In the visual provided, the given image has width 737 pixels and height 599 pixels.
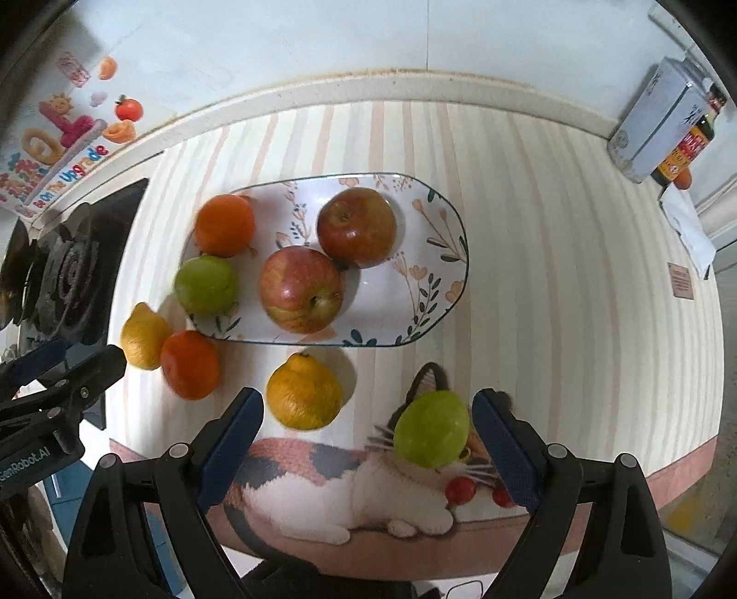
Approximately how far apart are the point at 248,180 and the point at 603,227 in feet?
1.399

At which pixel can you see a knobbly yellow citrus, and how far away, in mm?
(304, 392), 187 mm

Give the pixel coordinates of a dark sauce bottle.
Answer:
(689,143)

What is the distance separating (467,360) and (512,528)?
0.599 feet

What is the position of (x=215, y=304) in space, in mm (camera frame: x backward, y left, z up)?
(-220, 130, 7)

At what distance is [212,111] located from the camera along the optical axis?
28.8 cm

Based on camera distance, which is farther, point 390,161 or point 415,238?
point 390,161

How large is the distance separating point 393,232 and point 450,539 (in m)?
0.280

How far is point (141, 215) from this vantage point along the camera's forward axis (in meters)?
0.312

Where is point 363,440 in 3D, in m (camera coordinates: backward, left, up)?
(-0.226, 0.003, -0.108)

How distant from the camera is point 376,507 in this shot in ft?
0.692

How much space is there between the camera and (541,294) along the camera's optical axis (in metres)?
0.232

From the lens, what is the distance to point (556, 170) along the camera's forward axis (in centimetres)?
25.6

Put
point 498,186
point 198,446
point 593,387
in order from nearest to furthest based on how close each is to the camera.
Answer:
point 198,446, point 593,387, point 498,186

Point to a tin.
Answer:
(654, 129)

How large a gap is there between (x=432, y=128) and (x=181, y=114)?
14.73 inches

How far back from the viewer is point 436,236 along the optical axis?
238 mm

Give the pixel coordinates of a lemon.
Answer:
(144, 337)

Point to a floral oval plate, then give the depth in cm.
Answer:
(442, 258), 23.3 cm

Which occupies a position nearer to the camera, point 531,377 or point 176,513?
point 176,513

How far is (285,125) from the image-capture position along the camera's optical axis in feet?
1.005

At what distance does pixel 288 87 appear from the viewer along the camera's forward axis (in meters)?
0.272

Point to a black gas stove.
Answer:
(60, 272)
